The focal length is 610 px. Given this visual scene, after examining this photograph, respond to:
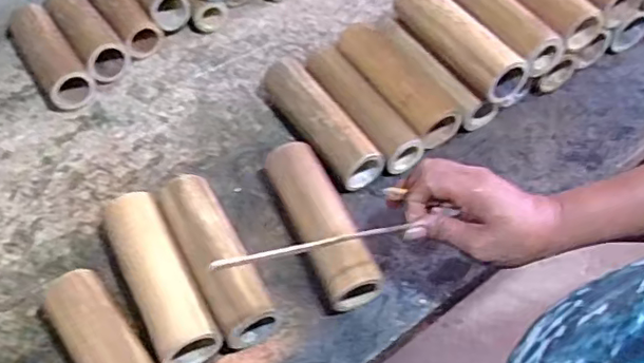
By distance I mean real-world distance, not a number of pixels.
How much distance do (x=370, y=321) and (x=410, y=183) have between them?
0.490 feet

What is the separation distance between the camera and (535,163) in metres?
0.678

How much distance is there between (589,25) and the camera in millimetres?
686

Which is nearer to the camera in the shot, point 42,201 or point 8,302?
point 8,302

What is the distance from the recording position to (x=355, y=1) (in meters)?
0.877

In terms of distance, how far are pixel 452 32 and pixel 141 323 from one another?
0.448m

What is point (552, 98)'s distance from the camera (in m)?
0.732

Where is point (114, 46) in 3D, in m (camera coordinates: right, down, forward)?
(-0.263, -0.170, 0.772)

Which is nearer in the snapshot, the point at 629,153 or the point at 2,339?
the point at 2,339

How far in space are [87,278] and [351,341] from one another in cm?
25.8

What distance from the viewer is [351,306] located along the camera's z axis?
0.586m

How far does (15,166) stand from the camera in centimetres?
72.6

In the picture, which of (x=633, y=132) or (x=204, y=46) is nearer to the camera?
(x=633, y=132)

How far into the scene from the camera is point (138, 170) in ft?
2.338

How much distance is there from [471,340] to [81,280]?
0.759 metres

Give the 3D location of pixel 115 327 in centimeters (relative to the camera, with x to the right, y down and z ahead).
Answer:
(-18.5, 13.1, 54.6)

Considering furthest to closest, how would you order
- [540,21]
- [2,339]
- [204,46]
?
[204,46]
[540,21]
[2,339]

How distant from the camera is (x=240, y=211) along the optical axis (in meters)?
0.668

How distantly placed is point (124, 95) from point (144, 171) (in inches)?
5.33

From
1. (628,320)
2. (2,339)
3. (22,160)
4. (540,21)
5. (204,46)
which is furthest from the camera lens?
(204,46)

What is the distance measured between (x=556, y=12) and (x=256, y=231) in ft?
1.343

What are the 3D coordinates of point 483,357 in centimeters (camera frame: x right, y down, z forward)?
(29.1, 31.8, 110.2)

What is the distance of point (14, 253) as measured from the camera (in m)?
0.654
